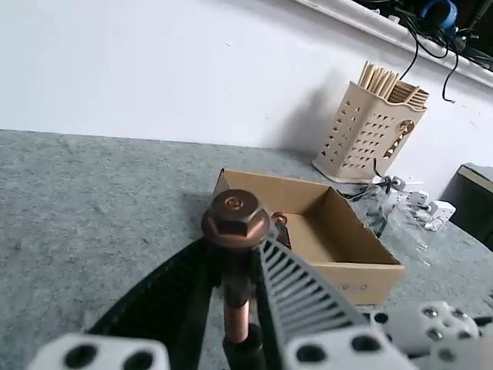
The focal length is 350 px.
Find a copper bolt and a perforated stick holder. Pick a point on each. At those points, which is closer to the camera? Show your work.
Copper bolt: pixel (235, 220), depth: about 10.8 cm
Perforated stick holder: pixel (373, 127), depth: about 58.4 cm
Compare the depths: 10.8 < 58.4
Closer to the camera: copper bolt
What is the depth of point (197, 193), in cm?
41.7
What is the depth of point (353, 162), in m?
0.613
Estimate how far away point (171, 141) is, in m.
0.519
